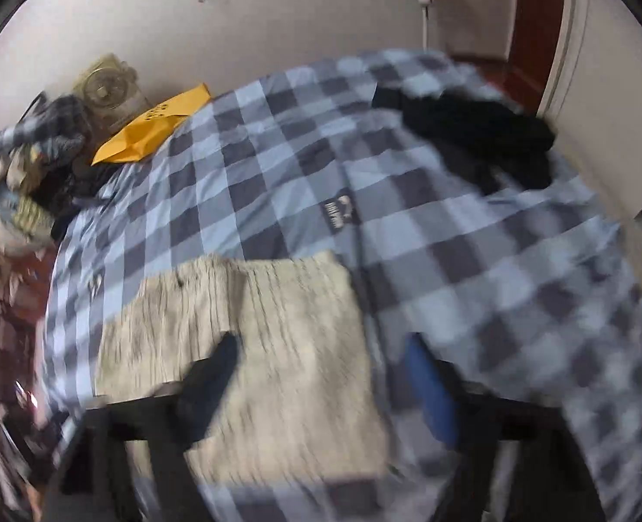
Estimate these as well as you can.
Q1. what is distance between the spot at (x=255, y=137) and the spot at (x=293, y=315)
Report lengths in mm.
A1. 481 mm

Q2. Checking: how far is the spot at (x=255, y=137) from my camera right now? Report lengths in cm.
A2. 62.7 cm

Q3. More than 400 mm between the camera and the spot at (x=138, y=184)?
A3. Yes

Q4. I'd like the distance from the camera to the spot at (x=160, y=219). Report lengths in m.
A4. 0.557 m

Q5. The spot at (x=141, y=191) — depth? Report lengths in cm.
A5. 62.2 cm

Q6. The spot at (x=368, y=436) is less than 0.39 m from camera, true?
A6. Yes

